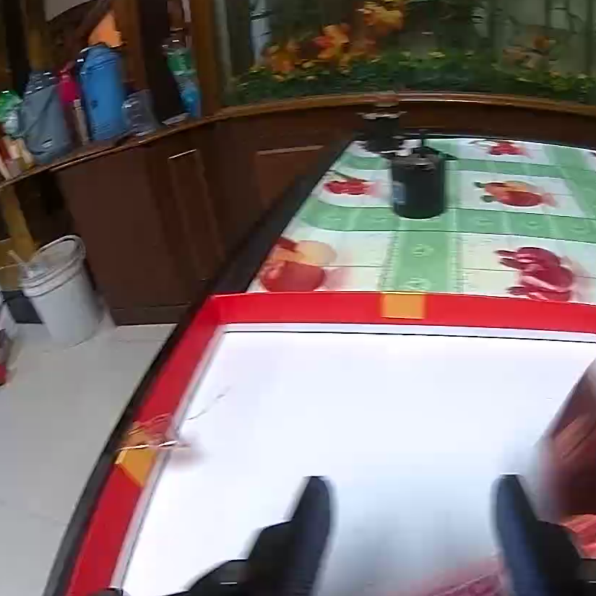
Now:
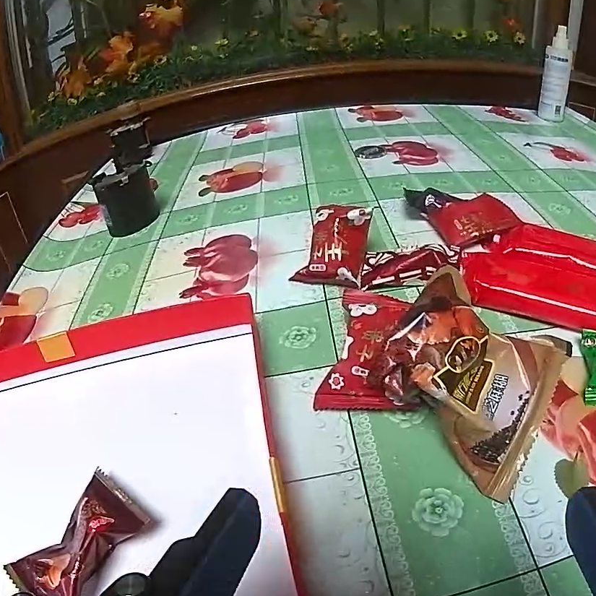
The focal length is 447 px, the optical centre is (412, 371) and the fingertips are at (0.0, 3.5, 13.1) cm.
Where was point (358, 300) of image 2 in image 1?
out of view
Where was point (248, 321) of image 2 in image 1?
out of view
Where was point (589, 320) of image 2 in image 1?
out of view
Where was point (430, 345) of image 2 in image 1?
out of view
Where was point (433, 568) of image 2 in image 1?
out of view
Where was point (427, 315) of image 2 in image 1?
out of view
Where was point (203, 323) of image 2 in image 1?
[561, 323]
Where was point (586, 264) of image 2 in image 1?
out of view
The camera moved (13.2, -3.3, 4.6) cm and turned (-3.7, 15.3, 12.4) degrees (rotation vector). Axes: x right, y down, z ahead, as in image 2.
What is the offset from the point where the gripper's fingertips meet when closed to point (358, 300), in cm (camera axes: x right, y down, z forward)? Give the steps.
Match in image 1: out of view, so can't triangulate
Depth ≈ 24.6 cm
Right of the camera = (x − centre x) × depth / focal length = (358 − 412) × 24.6 / 447 = -3.0 cm
Down from the camera = (y − centre y) × depth / focal length = (300 − 371) × 24.6 / 447 = -3.9 cm
Offset = (right, down, depth) − fingertips = (-3.0, -3.9, 24.6) − (0.0, 3.5, 13.1) = (-3.0, -7.4, 11.5) cm
Between the fingers? no
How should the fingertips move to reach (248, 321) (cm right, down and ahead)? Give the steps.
Match in image 1: out of view, so can't triangulate
Depth ≈ 24.7 cm
Right of the camera ≈ -9.5 cm
Down from the camera ≈ -2.9 cm
Offset = (right, down, depth) − fingertips = (-9.5, -2.9, 24.7) − (0.0, 3.5, 13.1) = (-9.5, -6.4, 11.6) cm
Between the fingers? no
